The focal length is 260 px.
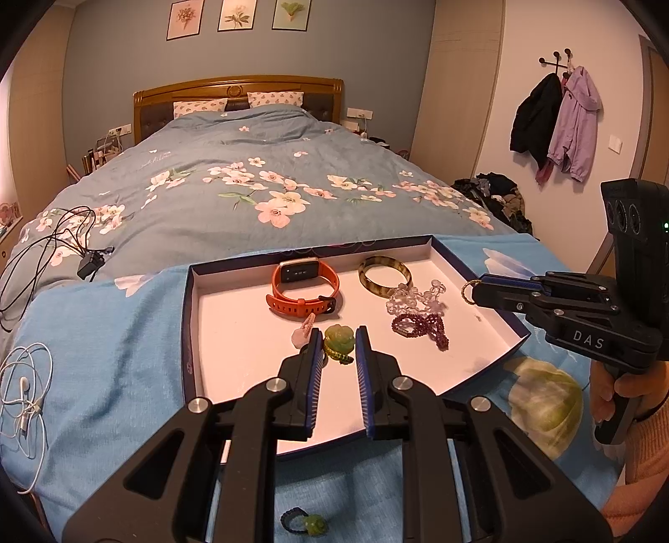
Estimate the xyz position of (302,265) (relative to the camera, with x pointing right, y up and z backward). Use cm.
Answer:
(-3.5, 0.4, -25.9)

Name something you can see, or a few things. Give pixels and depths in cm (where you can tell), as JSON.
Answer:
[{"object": "tray", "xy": [309, 250], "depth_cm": 27.0}, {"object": "green ring", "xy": [307, 523]}]

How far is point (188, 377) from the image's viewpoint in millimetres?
142

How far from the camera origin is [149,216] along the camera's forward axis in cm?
42.9

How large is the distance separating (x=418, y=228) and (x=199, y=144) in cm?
95.7

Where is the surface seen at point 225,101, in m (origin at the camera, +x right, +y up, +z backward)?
(-0.852, 1.283, -1.526)

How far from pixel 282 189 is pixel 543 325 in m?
0.583

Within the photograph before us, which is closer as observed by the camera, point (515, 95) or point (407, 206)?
point (407, 206)

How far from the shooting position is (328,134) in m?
1.508

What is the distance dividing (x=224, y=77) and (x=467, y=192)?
204.9 cm

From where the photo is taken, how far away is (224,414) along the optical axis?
0.070 meters

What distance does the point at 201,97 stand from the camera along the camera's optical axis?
57.73 inches

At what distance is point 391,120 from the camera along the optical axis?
86.69 inches

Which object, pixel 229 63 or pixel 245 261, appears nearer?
pixel 245 261

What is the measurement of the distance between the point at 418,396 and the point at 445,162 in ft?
7.912

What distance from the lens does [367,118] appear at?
6.985 feet

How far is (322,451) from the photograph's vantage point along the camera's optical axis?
137 mm
